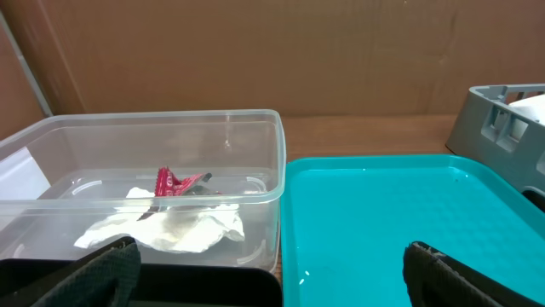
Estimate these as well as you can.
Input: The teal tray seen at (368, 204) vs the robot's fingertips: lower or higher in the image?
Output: The teal tray seen at (368, 204) is higher in the image.
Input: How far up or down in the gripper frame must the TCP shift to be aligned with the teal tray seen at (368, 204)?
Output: Shift 143 millimetres down.
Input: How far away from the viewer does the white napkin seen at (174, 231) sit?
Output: Somewhere near 273 millimetres.
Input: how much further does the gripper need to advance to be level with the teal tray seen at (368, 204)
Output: 223 millimetres along the approach axis.
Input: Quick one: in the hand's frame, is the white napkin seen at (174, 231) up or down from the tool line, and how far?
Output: It's 117 millimetres down.
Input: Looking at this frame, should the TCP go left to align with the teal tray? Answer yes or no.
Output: no
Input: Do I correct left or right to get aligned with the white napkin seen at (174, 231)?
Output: Hmm, left.
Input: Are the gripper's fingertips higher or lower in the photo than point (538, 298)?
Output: The gripper's fingertips are higher in the photo.
